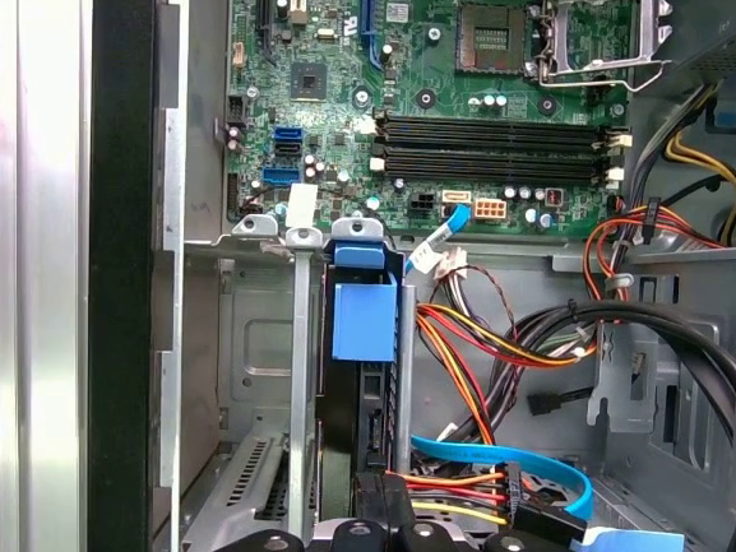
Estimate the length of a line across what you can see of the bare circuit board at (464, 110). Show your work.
Physical size ≈ 24.2 cm
Opposite edges: (227, 107), (625, 113)
Size in the image = √((625 − 227)² + (113 − 107)²) = 398 px
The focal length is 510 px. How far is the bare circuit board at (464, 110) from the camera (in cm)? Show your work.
Distance from the camera = focal length × physical size ÷ size in the image = 510 × 24.2 ÷ 398 = 31.0 cm
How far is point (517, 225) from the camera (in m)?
0.31
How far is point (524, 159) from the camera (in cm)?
30.2
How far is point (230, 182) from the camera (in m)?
0.30
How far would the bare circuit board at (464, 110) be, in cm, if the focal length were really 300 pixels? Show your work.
Distance from the camera = focal length × physical size ÷ size in the image = 300 × 24.2 ÷ 398 = 18.2 cm
